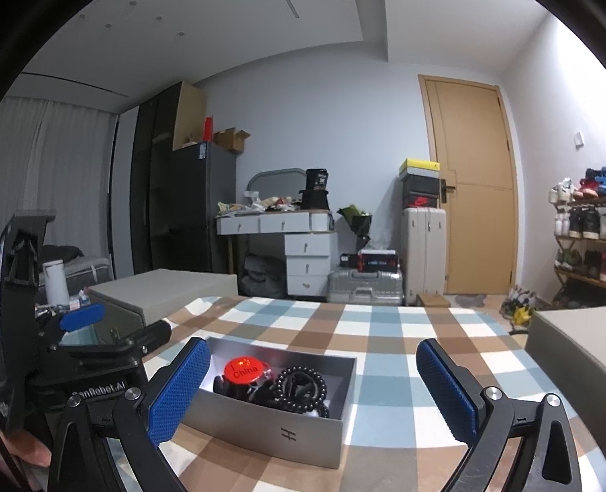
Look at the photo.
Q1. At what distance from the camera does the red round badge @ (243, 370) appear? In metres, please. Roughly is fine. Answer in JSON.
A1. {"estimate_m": 0.2}

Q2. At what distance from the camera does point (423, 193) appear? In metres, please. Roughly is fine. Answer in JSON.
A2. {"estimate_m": 1.6}

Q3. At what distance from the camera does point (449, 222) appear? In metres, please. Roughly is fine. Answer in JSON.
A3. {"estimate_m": 1.9}

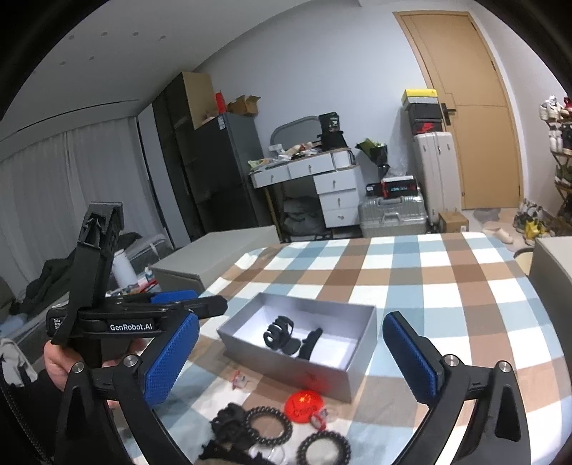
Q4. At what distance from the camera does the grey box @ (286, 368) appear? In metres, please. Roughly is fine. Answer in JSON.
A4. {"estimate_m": 0.2}

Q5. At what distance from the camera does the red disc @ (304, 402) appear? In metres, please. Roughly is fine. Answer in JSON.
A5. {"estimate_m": 0.2}

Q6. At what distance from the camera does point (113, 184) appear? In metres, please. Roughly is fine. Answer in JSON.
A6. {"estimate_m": 2.4}

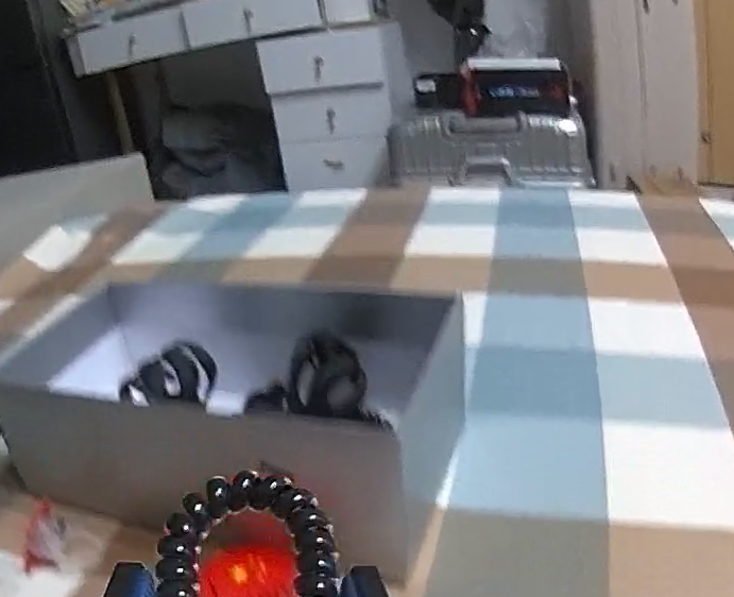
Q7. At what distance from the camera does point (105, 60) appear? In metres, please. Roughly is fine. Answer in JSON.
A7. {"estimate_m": 1.8}

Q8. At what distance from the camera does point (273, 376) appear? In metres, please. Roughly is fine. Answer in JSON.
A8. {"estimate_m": 0.3}

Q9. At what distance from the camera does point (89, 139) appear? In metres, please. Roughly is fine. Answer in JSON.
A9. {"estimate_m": 2.0}

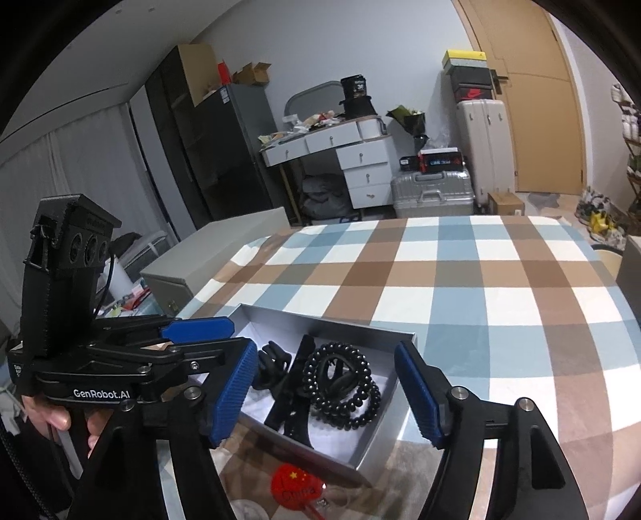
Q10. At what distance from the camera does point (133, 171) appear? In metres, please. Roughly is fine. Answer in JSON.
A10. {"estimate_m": 2.3}

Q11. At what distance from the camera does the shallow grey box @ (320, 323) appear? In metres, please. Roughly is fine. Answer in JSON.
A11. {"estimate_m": 0.2}

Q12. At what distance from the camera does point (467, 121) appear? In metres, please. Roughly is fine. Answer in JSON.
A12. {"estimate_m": 1.0}

